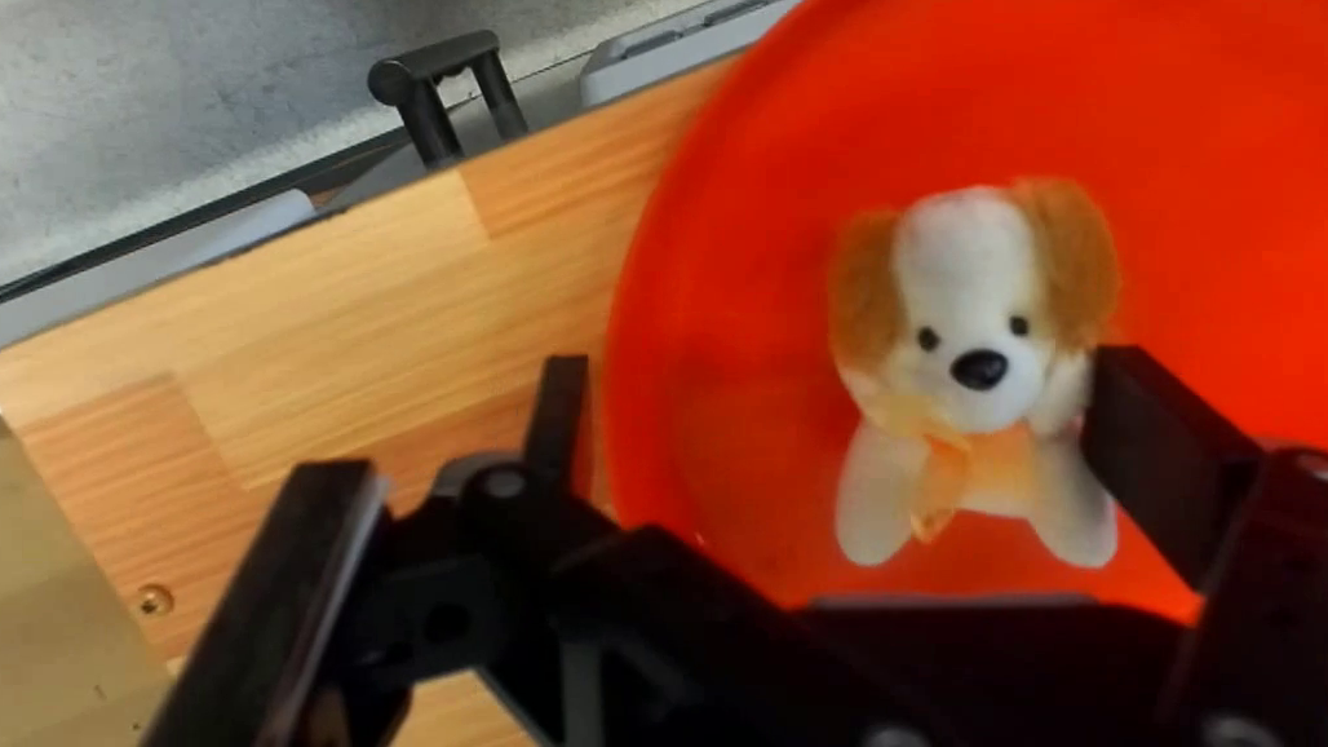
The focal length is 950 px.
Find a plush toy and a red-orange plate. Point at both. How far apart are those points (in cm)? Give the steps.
Plush toy: pixel (973, 279), depth ≈ 15.8 cm
Red-orange plate: pixel (1185, 31), depth ≈ 15.5 cm
Difference in the image plane ≈ 5.3 cm
Depth difference = 15.8 - 15.5 = 0.3 cm
Straight-line distance = sqrt(difference in the image plane^2 + depth difference^2) = sqrt(5.3^2 + 0.3^2) = 5.3 cm
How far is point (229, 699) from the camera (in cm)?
8.2
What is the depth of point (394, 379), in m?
0.192
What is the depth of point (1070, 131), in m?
0.164
